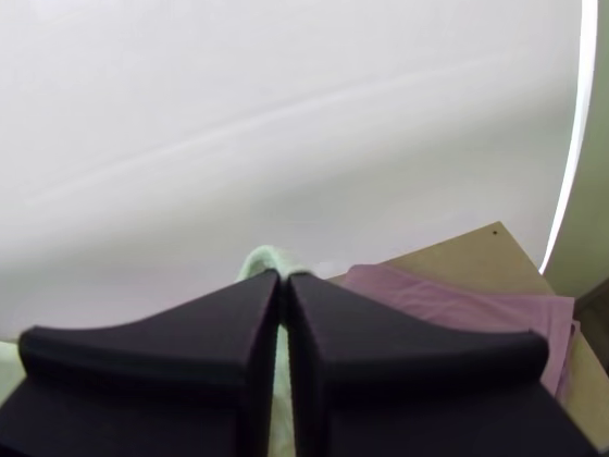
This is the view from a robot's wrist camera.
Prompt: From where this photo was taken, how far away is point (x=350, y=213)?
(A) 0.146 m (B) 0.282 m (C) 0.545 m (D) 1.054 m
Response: C

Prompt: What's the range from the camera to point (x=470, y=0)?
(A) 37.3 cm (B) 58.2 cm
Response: A

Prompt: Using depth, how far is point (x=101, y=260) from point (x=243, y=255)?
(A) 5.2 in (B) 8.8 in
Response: B

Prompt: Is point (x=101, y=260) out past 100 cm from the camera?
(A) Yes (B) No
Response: B

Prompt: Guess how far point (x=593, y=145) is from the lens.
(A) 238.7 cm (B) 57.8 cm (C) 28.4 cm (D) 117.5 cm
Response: B

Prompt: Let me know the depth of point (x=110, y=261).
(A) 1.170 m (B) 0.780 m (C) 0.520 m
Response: C

